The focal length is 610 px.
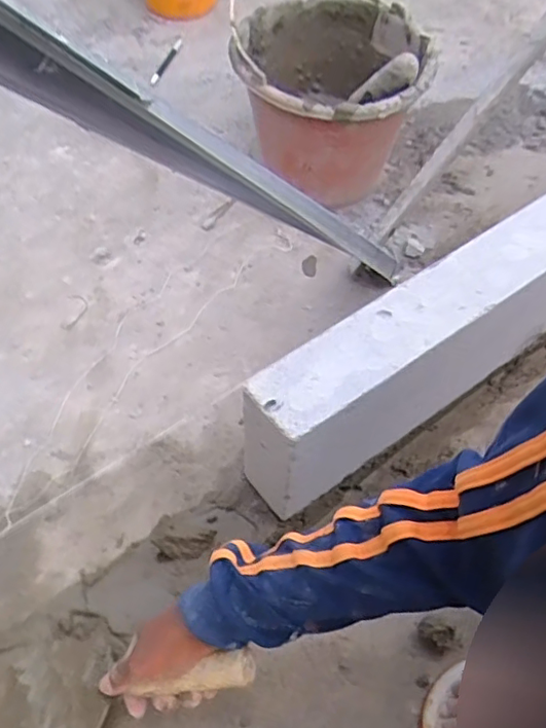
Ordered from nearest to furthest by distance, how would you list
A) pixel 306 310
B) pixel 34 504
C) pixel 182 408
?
pixel 34 504 → pixel 182 408 → pixel 306 310

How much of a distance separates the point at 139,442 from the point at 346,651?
0.350 m

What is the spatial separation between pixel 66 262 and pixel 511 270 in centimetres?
62.4

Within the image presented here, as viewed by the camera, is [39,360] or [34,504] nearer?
[34,504]

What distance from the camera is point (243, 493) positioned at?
0.692 m

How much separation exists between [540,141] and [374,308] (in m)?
0.737

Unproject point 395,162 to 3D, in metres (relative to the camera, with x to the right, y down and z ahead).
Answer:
(0.206, -0.333, 1.096)

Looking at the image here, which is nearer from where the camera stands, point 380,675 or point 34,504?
point 380,675

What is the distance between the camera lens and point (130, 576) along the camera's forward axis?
2.127 ft

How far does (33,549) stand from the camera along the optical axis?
26.21 inches

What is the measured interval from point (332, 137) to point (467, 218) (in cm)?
28.3

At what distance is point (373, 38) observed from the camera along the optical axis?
1004mm

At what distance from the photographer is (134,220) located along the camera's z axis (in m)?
0.988

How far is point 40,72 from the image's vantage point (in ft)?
1.175

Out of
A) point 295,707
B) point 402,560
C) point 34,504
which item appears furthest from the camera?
point 34,504

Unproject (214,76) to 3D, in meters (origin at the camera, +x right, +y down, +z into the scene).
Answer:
(-0.109, -0.517, 1.196)

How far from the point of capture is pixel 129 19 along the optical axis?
1375 millimetres

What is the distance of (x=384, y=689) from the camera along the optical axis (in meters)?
0.591

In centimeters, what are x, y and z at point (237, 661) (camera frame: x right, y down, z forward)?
(-3.0, 24.8, 47.5)

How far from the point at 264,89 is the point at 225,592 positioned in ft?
2.152

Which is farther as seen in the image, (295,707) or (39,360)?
(39,360)

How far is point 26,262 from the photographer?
933 millimetres

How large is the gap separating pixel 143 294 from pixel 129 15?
79.3cm
